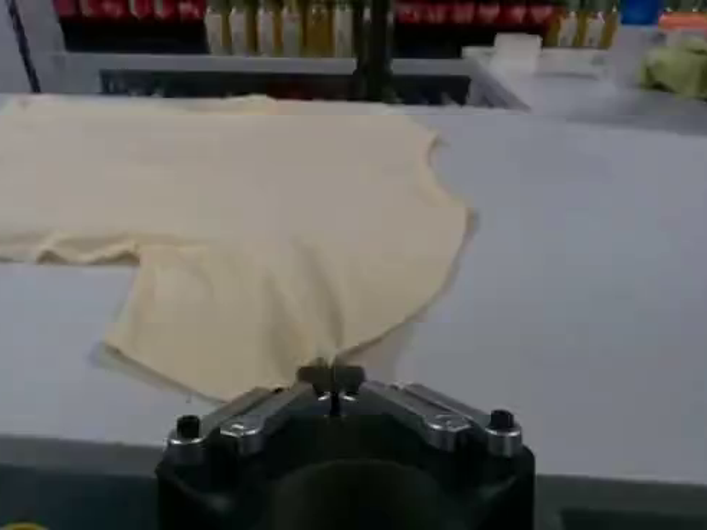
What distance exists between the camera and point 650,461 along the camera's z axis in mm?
218

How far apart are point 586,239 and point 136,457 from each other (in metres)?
0.353

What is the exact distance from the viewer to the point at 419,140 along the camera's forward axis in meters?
0.574

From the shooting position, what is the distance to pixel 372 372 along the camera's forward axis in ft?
0.829

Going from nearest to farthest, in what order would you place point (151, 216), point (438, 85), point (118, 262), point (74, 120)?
point (118, 262), point (151, 216), point (74, 120), point (438, 85)

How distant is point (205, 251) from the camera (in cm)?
34.4

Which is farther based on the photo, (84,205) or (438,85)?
(438,85)

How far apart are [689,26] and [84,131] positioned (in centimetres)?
113.8

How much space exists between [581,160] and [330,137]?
283 millimetres

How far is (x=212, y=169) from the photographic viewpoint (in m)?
0.476

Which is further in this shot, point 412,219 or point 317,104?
point 317,104

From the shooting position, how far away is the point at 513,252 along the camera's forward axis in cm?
36.7

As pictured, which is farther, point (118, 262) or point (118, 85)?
point (118, 85)

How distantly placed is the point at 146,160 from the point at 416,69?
1.078 meters

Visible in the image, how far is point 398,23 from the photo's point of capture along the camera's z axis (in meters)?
1.350

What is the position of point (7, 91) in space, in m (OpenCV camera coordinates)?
(-1.506, -0.756, 1.965)

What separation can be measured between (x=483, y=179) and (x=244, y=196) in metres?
0.236

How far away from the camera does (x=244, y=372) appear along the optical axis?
247 millimetres

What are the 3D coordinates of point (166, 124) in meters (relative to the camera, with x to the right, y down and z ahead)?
(-0.238, -0.178, 0.591)

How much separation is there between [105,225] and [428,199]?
0.904 feet

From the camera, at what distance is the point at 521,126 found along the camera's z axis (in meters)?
0.650

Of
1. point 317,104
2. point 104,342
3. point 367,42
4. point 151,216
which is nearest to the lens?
point 104,342

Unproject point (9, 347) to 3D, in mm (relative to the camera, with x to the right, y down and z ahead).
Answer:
(-191, 46, 249)
